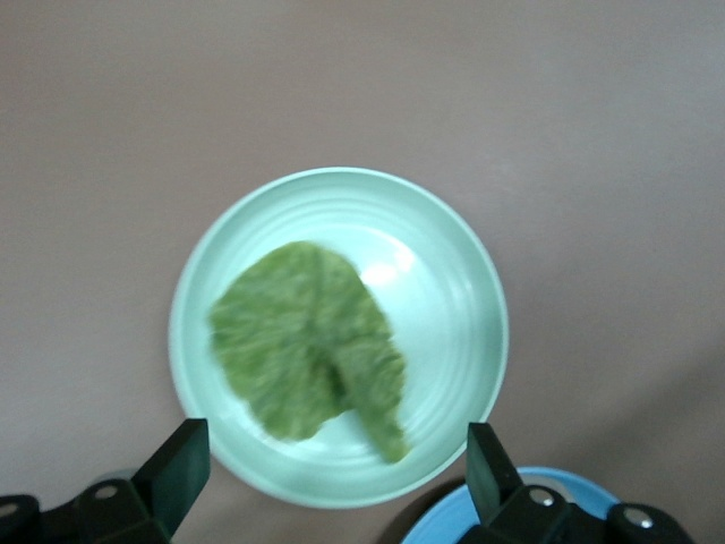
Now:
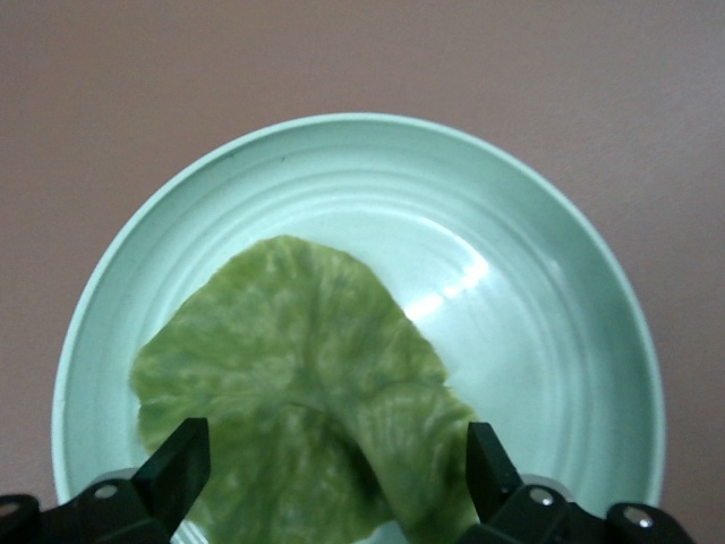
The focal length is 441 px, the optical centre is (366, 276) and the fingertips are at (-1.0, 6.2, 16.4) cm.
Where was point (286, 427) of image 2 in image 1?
[297, 353]
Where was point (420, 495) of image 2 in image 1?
[369, 398]
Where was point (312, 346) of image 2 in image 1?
[315, 309]
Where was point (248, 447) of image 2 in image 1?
[274, 361]
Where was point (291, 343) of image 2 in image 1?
[303, 306]
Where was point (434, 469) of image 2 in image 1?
[378, 385]
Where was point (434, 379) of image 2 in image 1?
[383, 336]
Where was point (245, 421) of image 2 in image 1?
[273, 347]
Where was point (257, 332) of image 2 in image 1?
[283, 297]
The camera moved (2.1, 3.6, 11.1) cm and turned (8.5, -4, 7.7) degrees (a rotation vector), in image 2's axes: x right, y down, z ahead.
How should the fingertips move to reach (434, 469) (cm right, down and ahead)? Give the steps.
Same point in image 1: (378, 385)
Lens distortion: small, but the parallax is too slight for a reliable depth
Depth: about 14.7 cm
Right of the camera = (x - centre x) * depth / focal length = (434 - 366) * 14.7 / 441 = 2.3 cm
Down from the camera = (y - centre y) * depth / focal length = (469 - 276) * 14.7 / 441 = 6.4 cm
Offset = (right, down, depth) - fingertips = (2.3, 6.4, 14.7) - (-1.0, 6.2, 16.4) = (3.3, 0.2, -1.7) cm
Is that point where the fingertips would close? maybe
